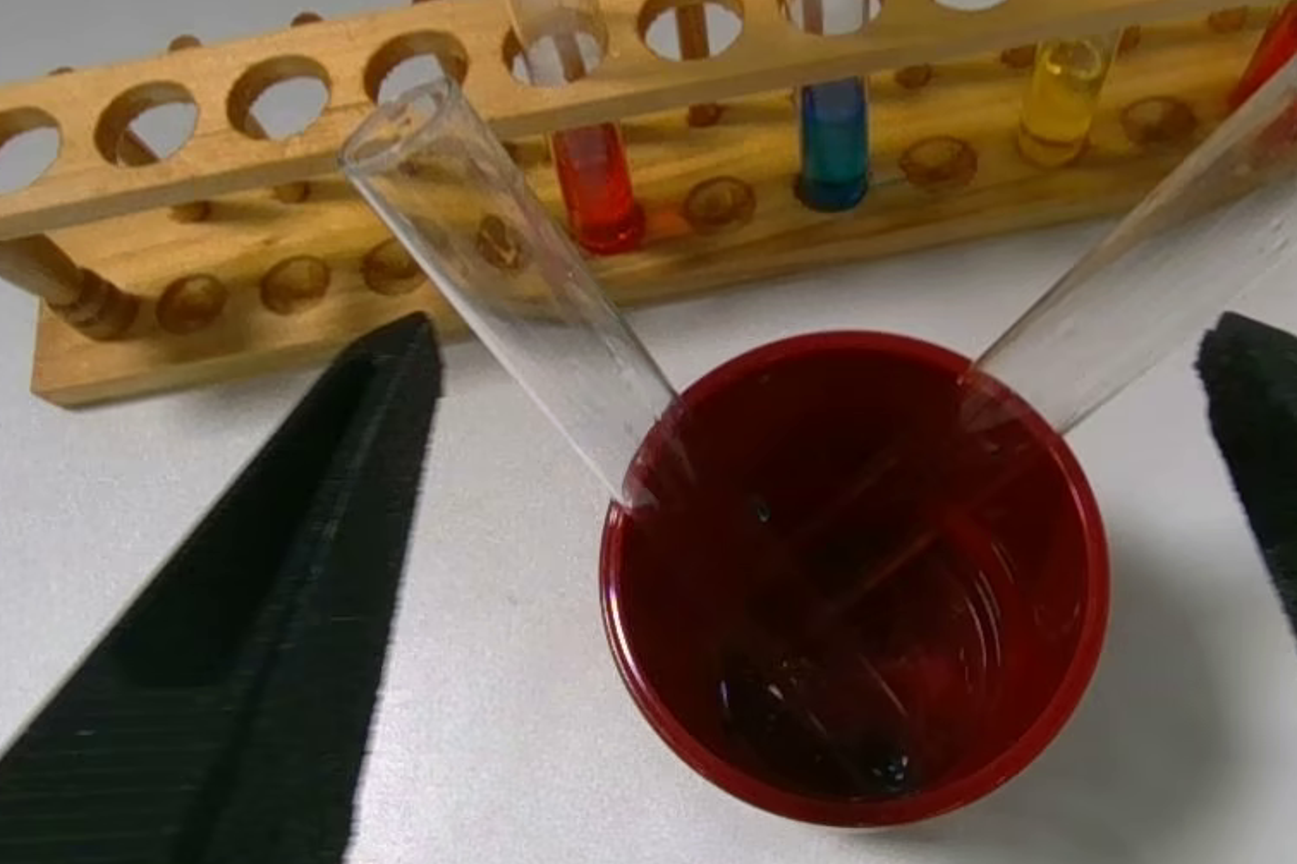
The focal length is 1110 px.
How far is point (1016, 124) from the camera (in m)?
0.31
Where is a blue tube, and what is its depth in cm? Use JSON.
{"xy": [839, 179], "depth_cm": 29.1}
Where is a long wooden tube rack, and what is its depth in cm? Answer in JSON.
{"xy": [205, 260], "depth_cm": 31.1}
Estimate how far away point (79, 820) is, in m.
0.07
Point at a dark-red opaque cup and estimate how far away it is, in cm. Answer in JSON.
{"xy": [854, 569], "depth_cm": 25.1}
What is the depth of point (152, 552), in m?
0.29
